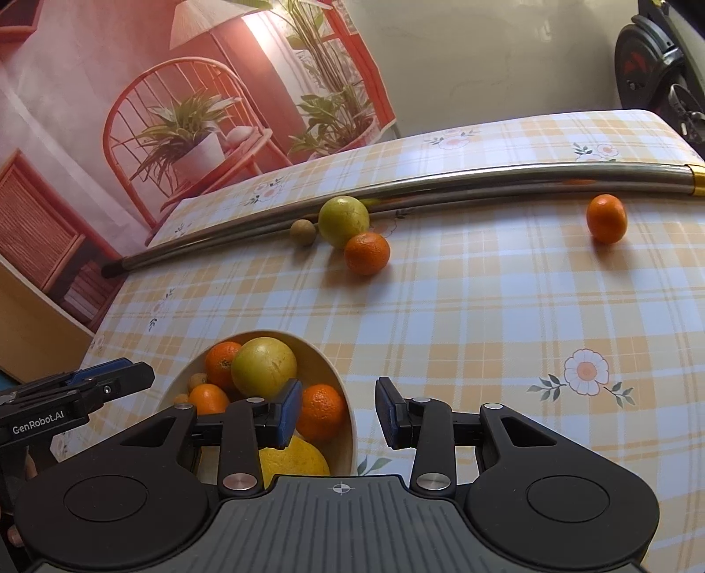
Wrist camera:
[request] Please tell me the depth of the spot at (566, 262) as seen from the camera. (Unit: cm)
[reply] Roughly 19.7 centimetres from the viewpoint.
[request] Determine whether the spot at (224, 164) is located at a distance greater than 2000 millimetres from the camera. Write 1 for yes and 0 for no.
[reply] 0
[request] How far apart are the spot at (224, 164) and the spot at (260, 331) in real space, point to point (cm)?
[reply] Best guess: 69.5 centimetres.
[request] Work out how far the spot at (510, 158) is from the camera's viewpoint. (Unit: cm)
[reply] The depth is 28.5 centimetres.
